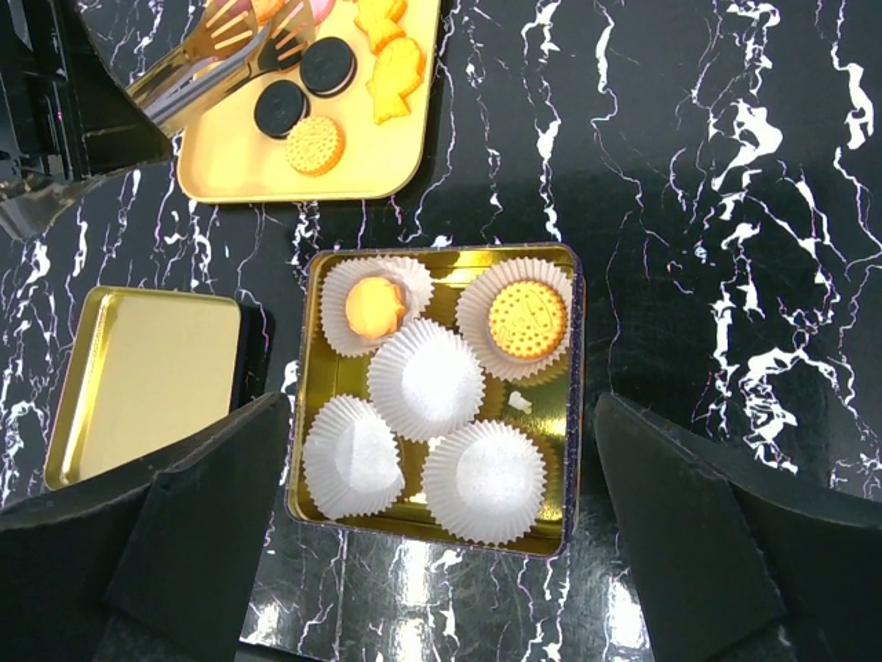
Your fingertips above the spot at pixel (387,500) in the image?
Yes
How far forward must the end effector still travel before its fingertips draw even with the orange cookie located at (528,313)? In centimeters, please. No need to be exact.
14 cm
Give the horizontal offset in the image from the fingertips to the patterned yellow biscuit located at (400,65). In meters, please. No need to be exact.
0.03 m left
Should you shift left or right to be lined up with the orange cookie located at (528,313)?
Right
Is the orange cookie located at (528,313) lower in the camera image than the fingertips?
No
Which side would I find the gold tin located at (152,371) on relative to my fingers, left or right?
Left
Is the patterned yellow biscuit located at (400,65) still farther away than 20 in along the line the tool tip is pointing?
No
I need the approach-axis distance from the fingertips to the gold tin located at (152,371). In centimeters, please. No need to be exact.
18 cm
